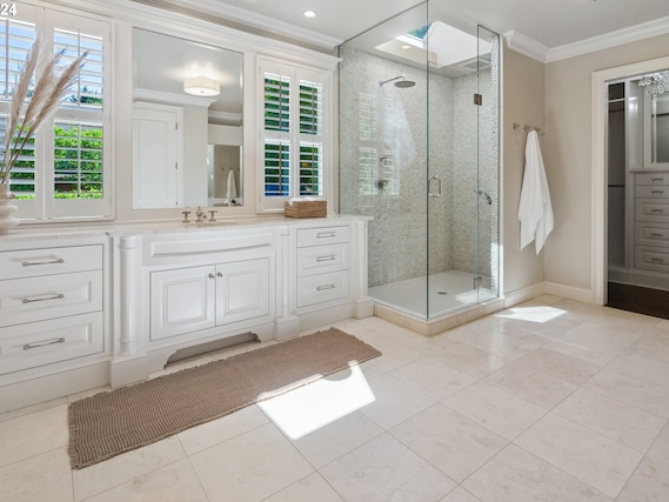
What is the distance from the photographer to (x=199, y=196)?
295cm

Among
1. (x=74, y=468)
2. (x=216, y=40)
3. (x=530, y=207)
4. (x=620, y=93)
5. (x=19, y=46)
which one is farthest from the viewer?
(x=620, y=93)

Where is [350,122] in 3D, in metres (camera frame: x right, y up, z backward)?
(0.16, 1.22, -3.70)

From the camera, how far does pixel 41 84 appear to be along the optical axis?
210 cm

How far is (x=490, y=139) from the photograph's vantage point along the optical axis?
3.73 metres

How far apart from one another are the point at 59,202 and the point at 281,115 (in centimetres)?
178

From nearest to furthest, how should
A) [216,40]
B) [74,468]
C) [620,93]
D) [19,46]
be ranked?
[74,468] → [19,46] → [216,40] → [620,93]

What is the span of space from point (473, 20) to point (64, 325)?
12.3 ft

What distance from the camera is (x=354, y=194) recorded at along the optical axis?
3752 mm

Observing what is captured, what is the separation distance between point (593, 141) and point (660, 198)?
5.12 feet

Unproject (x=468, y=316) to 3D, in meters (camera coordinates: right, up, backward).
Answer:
(1.17, -0.57, -3.38)

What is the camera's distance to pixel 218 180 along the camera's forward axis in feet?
10.00

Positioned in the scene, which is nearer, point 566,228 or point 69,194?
point 69,194

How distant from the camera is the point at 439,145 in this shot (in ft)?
12.3

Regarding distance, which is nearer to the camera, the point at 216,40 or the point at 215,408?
the point at 215,408

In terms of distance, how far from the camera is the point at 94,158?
252 cm

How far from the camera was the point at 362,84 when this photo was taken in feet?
12.0

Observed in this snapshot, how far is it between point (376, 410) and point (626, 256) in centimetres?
455

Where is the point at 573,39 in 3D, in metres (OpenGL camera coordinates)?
(2.29, 2.03, -3.71)

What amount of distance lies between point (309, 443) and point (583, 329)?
8.53 ft

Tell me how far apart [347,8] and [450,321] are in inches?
103

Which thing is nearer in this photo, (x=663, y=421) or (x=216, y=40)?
(x=663, y=421)

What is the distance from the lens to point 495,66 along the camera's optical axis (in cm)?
365
